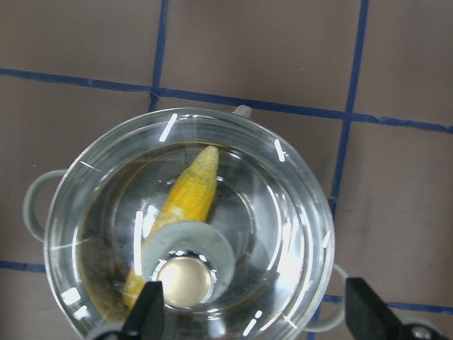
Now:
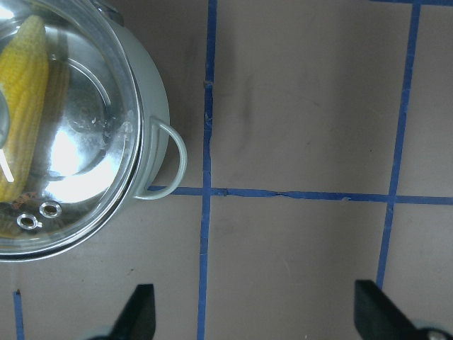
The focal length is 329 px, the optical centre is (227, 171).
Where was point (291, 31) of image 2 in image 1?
[412, 160]
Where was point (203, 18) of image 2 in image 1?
[335, 143]
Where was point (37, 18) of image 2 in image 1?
[216, 150]
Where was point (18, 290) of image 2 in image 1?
out of view
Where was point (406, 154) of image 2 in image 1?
out of view
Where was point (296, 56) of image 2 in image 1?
[414, 181]
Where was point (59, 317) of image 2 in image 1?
out of view
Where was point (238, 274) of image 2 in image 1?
out of view
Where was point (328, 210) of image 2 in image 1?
[428, 321]
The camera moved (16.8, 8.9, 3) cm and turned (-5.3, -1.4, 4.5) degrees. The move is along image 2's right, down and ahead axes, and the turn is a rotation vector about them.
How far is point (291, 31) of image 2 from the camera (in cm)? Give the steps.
In image 1: (412, 160)
Lens distortion: small
Without the rotation = (412, 160) rotated by (5.3, 1.4, -4.5) degrees = (422, 114)
Parallax in x = 422 - 291 = 131 px
Pixels from centre = 422 - 227 = 195 px
Depth = (focal length · move right - pixels from centre · move ahead) / parallax = (329 · 16.8 - 195 · 3) / 131 = (5527.2 - 585) / 131 = 4942.2 / 131 = 37.7 cm
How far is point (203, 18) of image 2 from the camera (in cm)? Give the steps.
In image 1: (335, 143)
Lens distortion: small
Without the rotation = (335, 143) rotated by (5.3, 1.4, -4.5) degrees = (342, 103)
Parallax in x = 342 - 203 = 139 px
Pixels from centre = 342 - 227 = 115 px
Depth = (focal length · move right - pixels from centre · move ahead) / parallax = (329 · 16.8 - 115 · 3) / 139 = (5527.2 - 345) / 139 = 5182.2 / 139 = 37.3 cm
